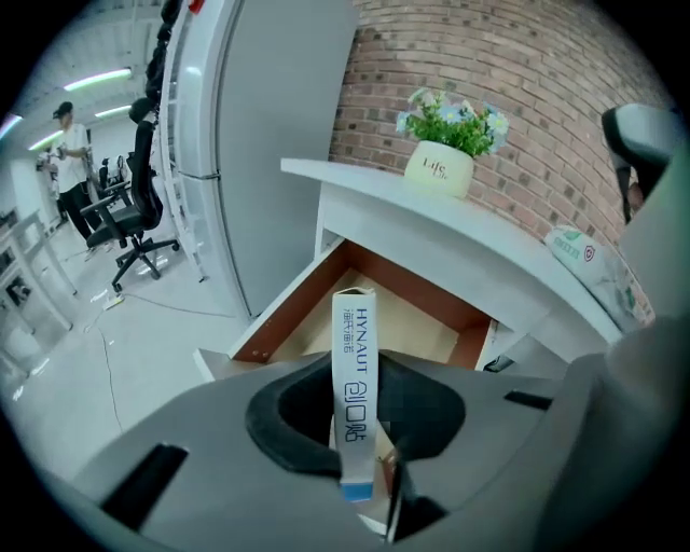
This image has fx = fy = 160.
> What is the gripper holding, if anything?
A slim white box with blue writing
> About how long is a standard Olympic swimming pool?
An Olympic swimming pool is 50 metres long.
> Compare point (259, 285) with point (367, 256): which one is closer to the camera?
point (367, 256)
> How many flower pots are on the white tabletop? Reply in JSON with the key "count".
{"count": 1}
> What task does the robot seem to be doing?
Moving a small box into or out of an open drawer
